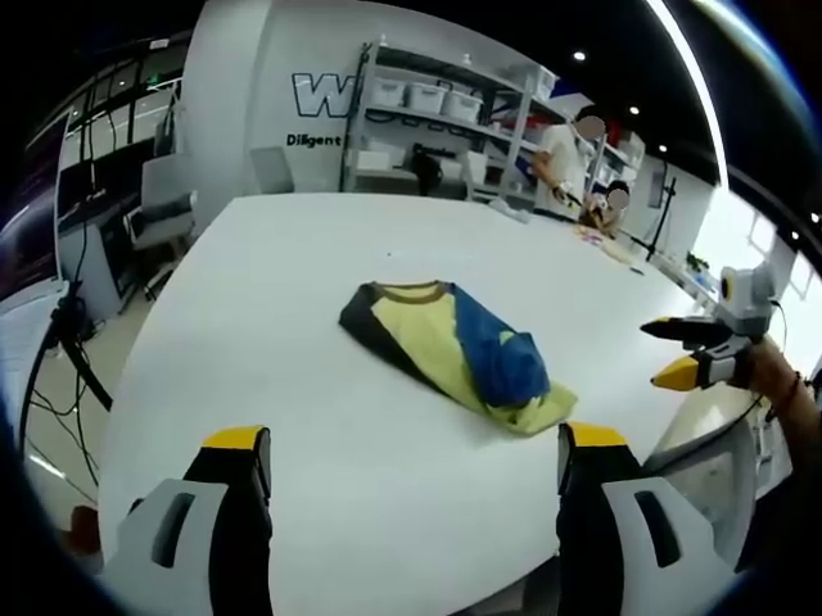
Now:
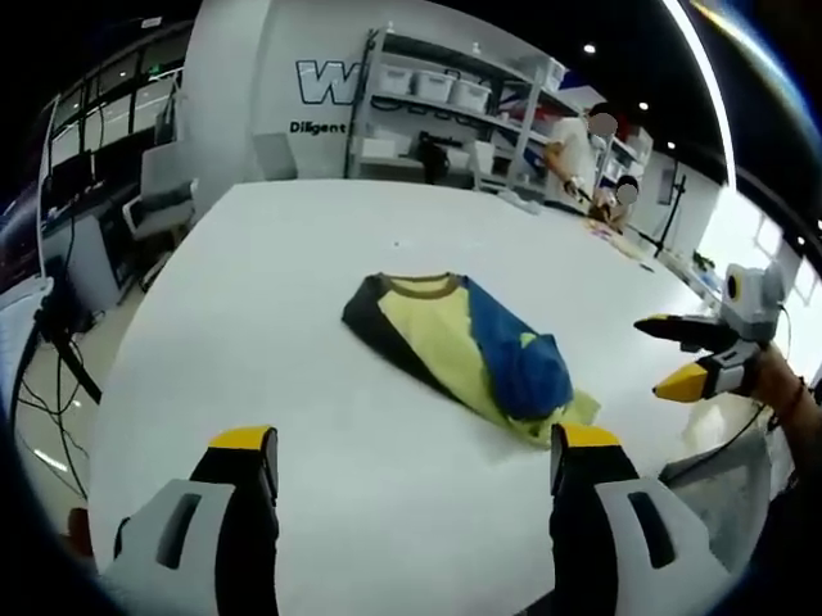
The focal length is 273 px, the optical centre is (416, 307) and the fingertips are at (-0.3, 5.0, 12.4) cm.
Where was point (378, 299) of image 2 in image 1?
[371, 305]
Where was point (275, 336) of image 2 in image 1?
[277, 340]
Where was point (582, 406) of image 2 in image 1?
[559, 398]
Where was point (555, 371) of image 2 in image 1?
[531, 365]
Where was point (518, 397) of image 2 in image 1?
[496, 388]
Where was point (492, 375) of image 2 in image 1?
[473, 370]
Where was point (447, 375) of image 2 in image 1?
[434, 371]
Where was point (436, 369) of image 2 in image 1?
[424, 367]
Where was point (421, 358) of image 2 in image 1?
[411, 357]
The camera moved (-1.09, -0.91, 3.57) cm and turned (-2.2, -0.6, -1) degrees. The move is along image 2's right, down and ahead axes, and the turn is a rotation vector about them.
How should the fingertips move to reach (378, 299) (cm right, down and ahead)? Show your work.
Same point in image 1: (371, 305)
Lens distortion: small
With the camera's turn undone = (371, 305) rotated by (2.2, 0.6, 1) degrees = (374, 294)
Shift in y = 294 − 299 = -5 px, too small to triangulate
Depth by eye ≈ 37.3 cm
Right of the camera = (x − centre x) × depth / focal length = (378 − 416) × 37.3 / 273 = -5.2 cm
Down from the camera = (y − centre y) × depth / focal length = (299 − 307) × 37.3 / 273 = -1.1 cm
Offset = (right, down, depth) − fingertips = (-5.2, -1.1, 37.3) − (-0.3, 5.0, 12.4) = (-4.9, -6.1, 24.9) cm
Between the fingers? no
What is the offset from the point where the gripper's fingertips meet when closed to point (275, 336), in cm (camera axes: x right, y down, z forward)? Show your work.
Same point in image 1: (277, 340)
Lens distortion: small
With the camera's turn undone = (277, 340) rotated by (2.2, 0.6, 1) degrees = (281, 327)
Shift in y = 327 − 336 = -9 px, too small to triangulate
Depth by eye ≈ 29.6 cm
Right of the camera ≈ -17.0 cm
Down from the camera ≈ 3.5 cm
Offset = (right, down, depth) − fingertips = (-17.0, 3.5, 29.6) − (-0.3, 5.0, 12.4) = (-16.7, -1.5, 17.2) cm
Between the fingers? no
